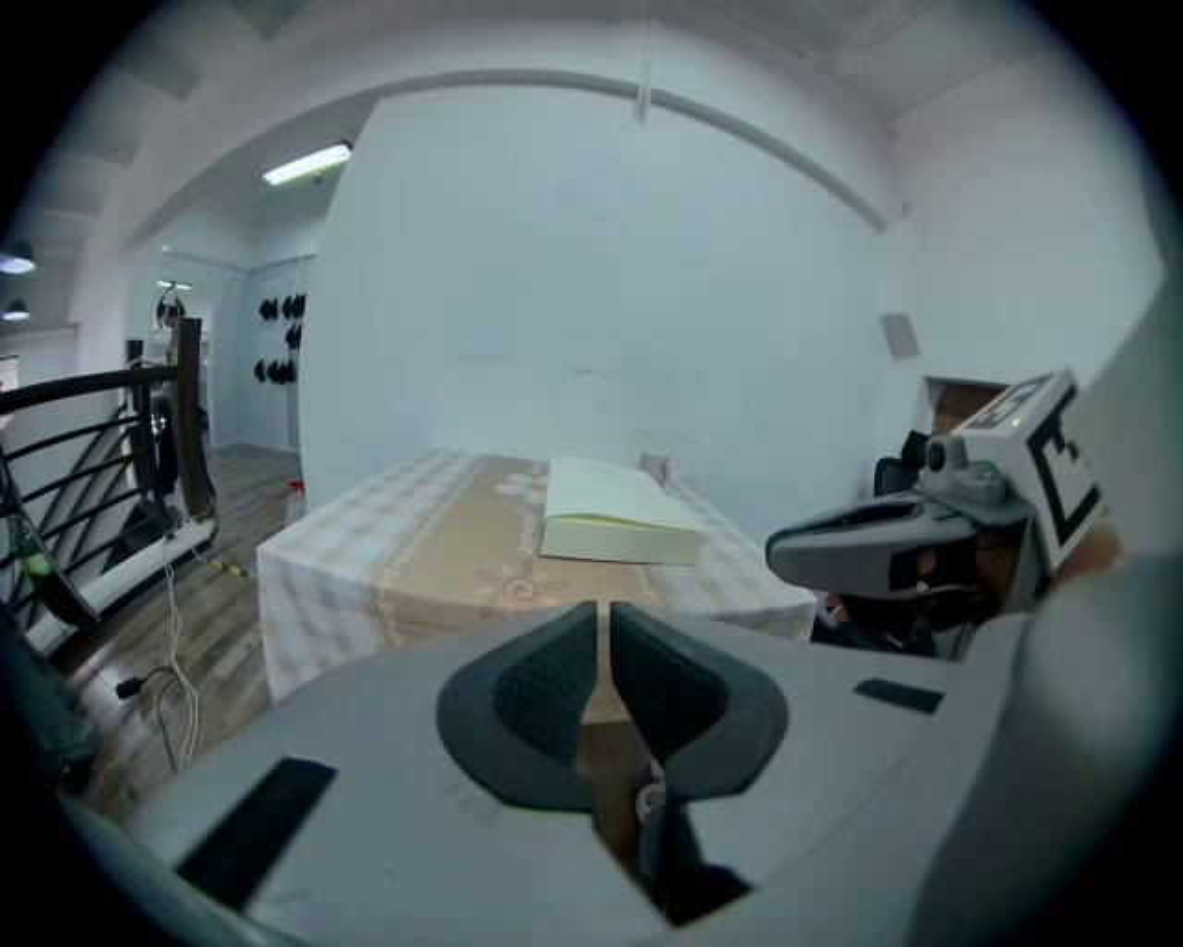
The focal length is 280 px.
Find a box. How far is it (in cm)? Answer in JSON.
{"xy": [618, 520], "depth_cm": 37.1}
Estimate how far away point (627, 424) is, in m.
0.837
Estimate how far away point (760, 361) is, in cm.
82.6
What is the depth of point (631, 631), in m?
0.089
